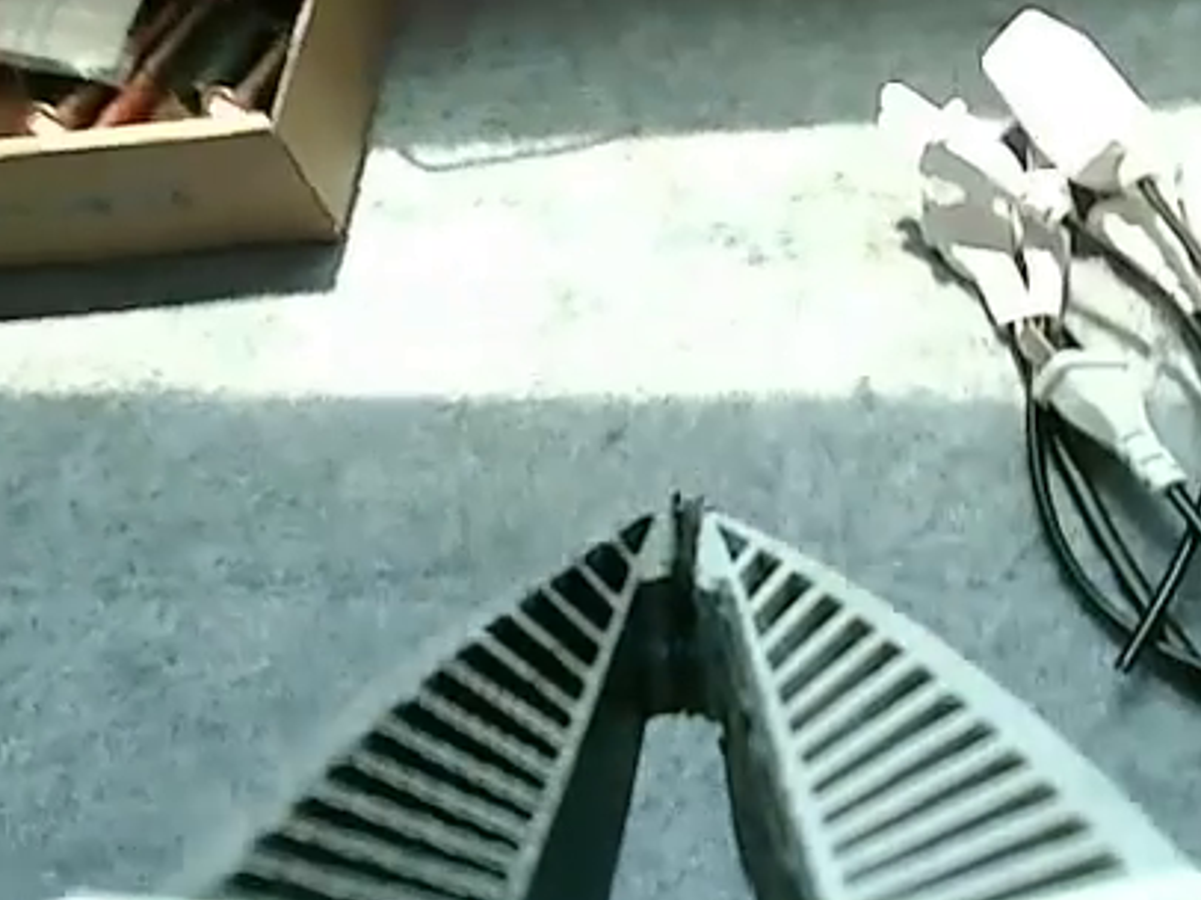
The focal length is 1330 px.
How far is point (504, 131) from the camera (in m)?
0.362
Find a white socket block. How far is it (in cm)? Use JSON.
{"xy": [1063, 90], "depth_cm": 31.6}
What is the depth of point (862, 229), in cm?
32.9
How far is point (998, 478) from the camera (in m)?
0.291
